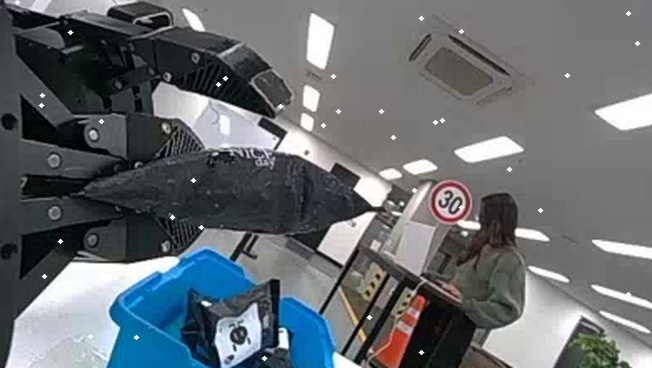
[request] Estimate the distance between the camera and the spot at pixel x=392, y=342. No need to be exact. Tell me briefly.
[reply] Roughly 3.5 m.
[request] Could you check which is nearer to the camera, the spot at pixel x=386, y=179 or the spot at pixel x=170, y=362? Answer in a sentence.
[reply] I'd say the spot at pixel x=170, y=362.
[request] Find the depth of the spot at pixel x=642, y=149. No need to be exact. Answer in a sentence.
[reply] The spot at pixel x=642, y=149 sits about 2.8 m away.
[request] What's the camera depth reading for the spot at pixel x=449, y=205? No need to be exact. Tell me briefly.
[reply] Close to 3.9 m.
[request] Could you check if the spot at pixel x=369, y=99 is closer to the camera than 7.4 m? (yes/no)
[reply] yes
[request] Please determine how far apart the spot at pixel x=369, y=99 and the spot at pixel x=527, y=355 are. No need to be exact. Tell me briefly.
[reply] About 5.1 m.
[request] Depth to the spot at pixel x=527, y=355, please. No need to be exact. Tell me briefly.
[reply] Roughly 6.1 m.
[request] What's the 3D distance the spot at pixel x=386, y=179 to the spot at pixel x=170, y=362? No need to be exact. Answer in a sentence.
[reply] I get 7.0 m.
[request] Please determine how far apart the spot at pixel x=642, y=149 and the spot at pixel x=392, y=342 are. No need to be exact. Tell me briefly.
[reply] approx 2.7 m
